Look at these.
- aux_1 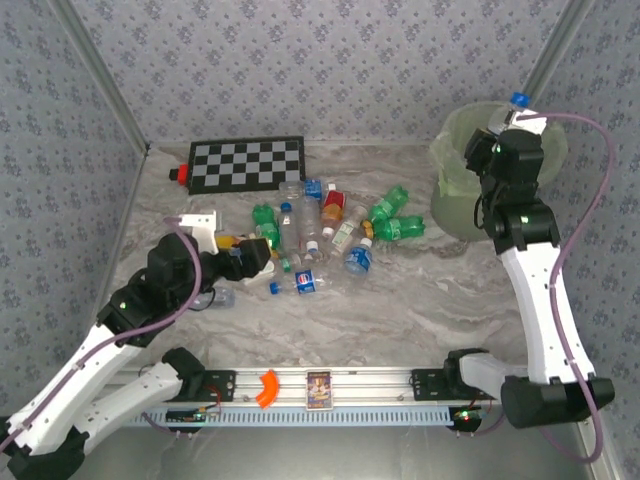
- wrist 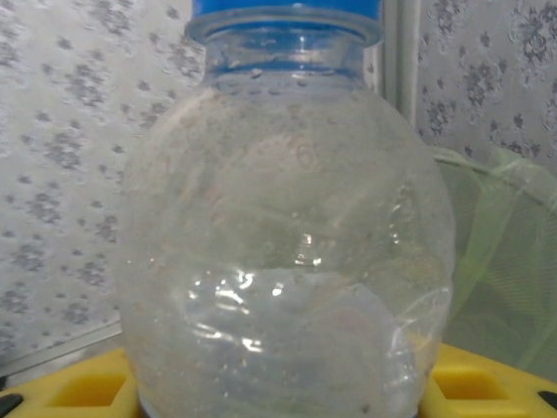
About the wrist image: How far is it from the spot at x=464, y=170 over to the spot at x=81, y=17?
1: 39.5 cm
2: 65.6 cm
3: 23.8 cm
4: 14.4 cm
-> 1
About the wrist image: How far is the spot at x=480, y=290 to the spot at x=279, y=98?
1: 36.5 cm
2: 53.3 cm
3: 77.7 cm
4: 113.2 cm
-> 1
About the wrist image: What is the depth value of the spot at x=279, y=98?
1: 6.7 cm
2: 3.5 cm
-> 1
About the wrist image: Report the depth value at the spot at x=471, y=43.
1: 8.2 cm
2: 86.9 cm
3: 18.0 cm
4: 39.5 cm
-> 4
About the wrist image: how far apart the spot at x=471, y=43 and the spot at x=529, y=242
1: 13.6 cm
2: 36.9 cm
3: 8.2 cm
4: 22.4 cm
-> 4
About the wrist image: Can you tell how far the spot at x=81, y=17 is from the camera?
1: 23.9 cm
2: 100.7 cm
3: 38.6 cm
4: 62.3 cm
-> 3
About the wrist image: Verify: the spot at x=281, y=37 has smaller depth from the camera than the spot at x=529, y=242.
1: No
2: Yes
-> 2
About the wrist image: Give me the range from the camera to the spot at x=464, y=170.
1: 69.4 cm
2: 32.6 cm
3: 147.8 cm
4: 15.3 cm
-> 2
